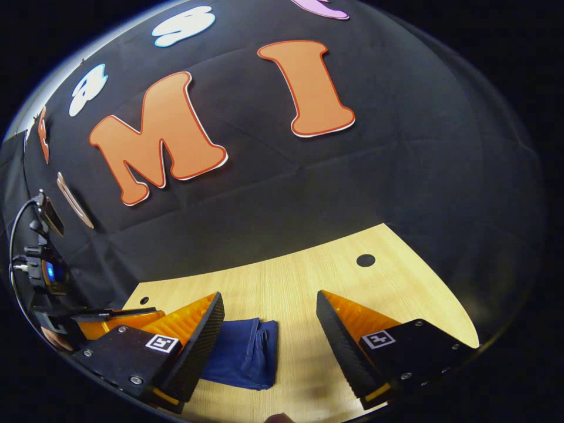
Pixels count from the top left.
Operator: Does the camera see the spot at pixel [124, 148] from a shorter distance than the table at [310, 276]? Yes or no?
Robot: Yes.
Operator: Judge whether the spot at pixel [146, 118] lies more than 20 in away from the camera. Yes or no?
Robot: No.
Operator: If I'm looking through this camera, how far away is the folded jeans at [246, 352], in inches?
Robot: 11.1 in.
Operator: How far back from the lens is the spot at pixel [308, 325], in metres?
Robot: 0.342 m.
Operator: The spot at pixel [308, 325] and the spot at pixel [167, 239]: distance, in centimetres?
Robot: 49.5 cm.
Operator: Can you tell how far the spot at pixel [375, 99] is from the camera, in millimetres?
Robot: 342 mm.
